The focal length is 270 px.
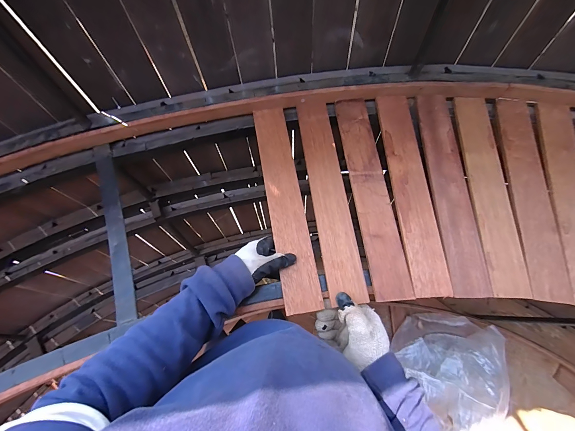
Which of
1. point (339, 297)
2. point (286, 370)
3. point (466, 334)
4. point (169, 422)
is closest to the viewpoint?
point (169, 422)

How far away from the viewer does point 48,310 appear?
95.5 cm

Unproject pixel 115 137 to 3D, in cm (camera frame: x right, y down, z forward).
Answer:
(-35.4, -16.1, 55.6)

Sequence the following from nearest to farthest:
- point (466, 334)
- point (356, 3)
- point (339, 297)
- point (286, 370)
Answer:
point (286, 370) → point (339, 297) → point (356, 3) → point (466, 334)

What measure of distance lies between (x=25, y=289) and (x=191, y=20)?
97.1 cm

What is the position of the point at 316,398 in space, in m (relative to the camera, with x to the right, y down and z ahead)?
(0.028, 0.173, 0.256)

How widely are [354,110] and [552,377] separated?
1.501m

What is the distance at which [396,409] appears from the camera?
1.168 ft

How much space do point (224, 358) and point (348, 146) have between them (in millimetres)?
437

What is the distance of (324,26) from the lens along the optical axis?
0.515 m

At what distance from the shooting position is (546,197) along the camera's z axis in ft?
1.675

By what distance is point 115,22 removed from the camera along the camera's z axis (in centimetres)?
44.0

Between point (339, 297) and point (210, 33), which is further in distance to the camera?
point (210, 33)

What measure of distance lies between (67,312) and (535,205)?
140.3cm

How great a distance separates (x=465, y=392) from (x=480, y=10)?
118.7cm

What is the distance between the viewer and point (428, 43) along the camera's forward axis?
1.718 feet

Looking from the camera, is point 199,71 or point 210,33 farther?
point 199,71

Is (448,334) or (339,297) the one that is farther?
(448,334)

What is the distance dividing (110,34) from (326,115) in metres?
0.409

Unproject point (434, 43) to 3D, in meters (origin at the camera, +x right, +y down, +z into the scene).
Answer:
(0.289, -0.338, 0.529)

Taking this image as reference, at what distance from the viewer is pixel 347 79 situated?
1.896 ft

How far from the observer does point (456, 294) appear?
457 mm

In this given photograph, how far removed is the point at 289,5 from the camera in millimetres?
481
